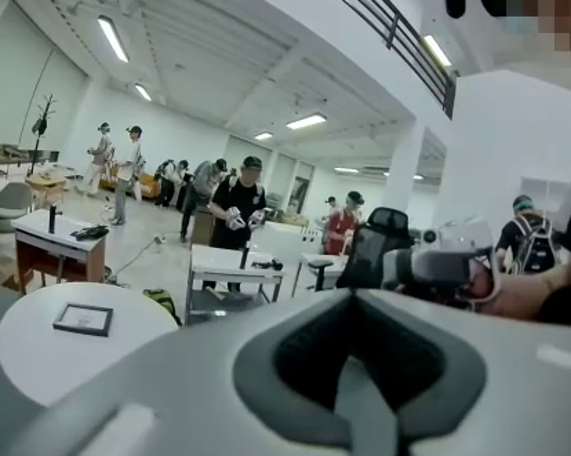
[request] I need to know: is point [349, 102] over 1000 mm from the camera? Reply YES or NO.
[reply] YES
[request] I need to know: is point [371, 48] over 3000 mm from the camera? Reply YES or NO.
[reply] NO
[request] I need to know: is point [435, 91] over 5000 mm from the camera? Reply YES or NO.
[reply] NO
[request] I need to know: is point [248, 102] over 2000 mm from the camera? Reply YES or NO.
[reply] YES
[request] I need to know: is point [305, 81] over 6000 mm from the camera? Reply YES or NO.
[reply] NO
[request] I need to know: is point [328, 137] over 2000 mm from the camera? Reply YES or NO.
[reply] YES
